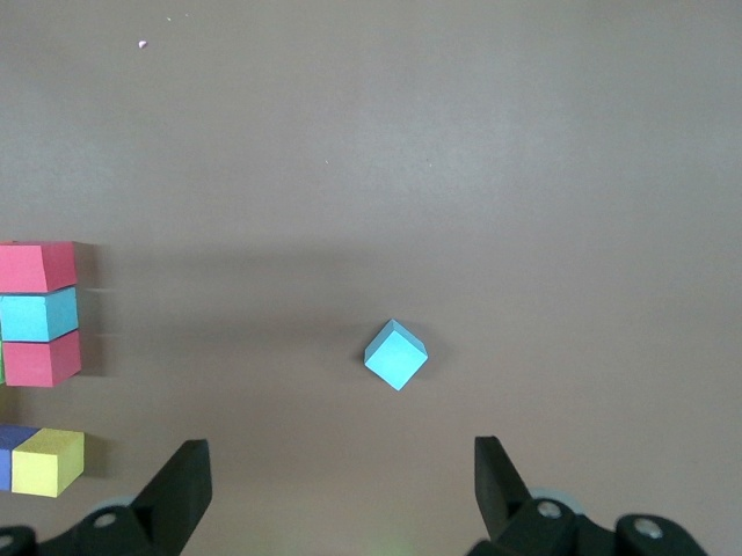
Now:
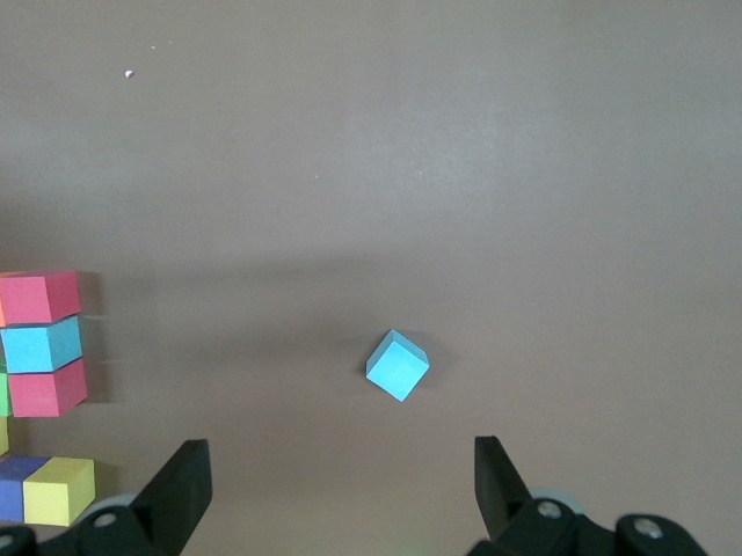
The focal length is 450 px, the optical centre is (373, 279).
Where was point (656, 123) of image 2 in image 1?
[665, 131]
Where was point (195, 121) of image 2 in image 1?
[207, 97]
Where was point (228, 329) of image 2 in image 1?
[228, 309]
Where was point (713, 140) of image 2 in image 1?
[719, 152]
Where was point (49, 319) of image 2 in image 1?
[45, 289]
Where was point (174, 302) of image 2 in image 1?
[175, 279]
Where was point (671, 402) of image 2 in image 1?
[659, 405]
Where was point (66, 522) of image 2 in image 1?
[54, 493]
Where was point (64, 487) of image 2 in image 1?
[53, 458]
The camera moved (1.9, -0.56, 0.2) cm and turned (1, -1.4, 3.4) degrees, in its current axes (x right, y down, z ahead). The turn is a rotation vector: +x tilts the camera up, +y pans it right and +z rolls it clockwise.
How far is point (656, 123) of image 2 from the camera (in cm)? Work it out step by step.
In image 1: (665, 131)
Lens distortion: small
Without the rotation = (665, 131) rotated by (-1, 1.4, -3.4) degrees = (670, 120)
Parallax in x = 670 - 656 = 14 px
Pixels from centre = 670 - 373 = 297 px
Depth = (focal length * move right - pixels from centre * move ahead) / parallax = (450 * 1.9 - 297 * 0.2) / 14 = (855 - 59.4) / 14 = 795.6 / 14 = 56.8 cm
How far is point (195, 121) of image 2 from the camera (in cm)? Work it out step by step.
In image 1: (207, 97)
Lens distortion: small
Without the rotation = (207, 97) rotated by (-1, 1.4, -3.4) degrees = (210, 117)
Parallax in x = 210 - 195 = 15 px
Pixels from centre = 210 - 373 = -163 px
Depth = (focal length * move right - pixels from centre * move ahead) / parallax = (450 * 1.9 - (-163) * 0.2) / 15 = (855 - (-32.6)) / 15 = 887.6 / 15 = 59.2 cm
